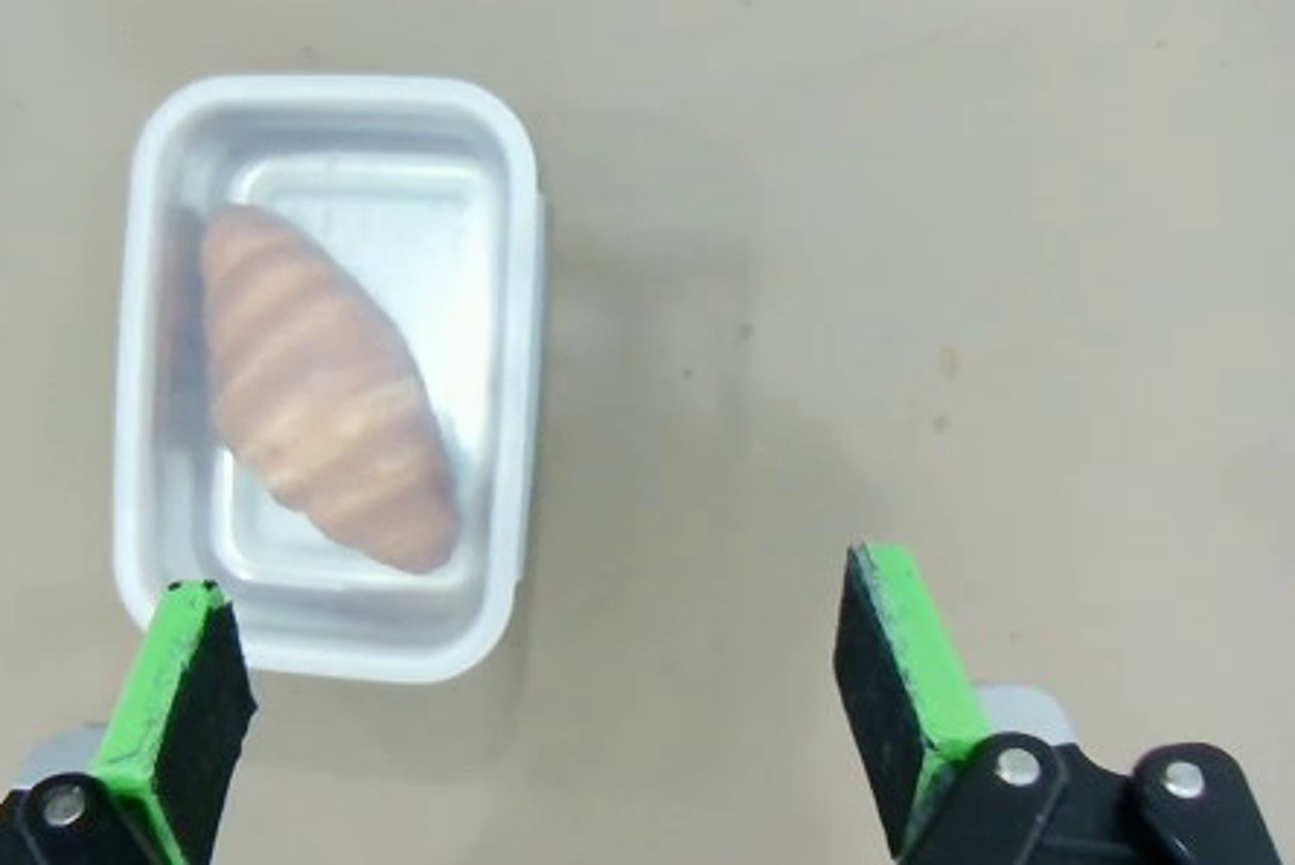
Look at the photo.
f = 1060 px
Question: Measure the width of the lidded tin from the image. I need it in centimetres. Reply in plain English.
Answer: Looks like 14.6 centimetres.

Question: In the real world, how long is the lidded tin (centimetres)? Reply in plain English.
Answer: My estimate is 20.8 centimetres.

